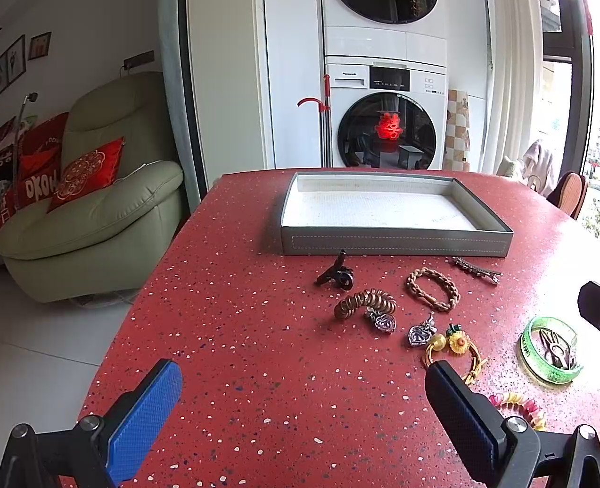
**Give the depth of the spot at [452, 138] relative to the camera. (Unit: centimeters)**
Around 131.9 centimeters.

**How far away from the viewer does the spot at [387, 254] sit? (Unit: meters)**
0.322 meters or so.

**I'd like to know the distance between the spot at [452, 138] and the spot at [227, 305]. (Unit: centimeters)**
Somewhere around 150.2 centimeters.

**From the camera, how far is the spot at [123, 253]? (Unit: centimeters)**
91.4 centimeters from the camera.

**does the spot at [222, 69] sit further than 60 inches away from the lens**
Nope

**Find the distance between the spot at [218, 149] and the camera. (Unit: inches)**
Depth: 43.1 inches.

